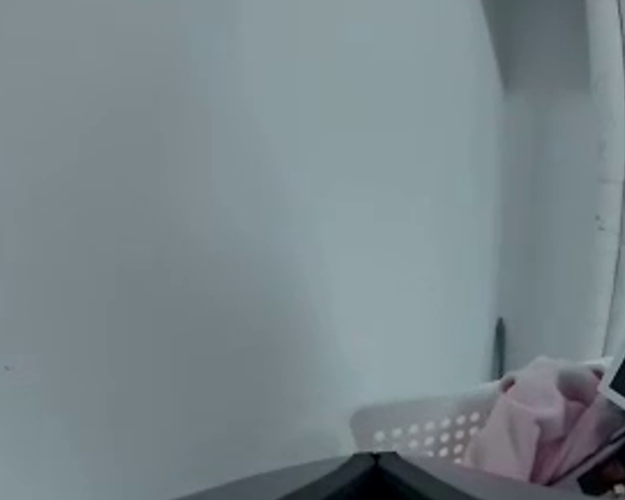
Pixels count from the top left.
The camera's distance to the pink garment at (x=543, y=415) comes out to 19.2 centimeters.
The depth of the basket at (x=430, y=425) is 28.3 centimeters.
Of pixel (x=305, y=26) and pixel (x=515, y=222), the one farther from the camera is pixel (x=515, y=222).
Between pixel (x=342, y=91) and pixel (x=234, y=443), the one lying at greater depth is pixel (x=342, y=91).
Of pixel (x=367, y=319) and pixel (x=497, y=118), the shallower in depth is pixel (x=367, y=319).
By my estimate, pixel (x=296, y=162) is 36.1 centimeters from the camera.
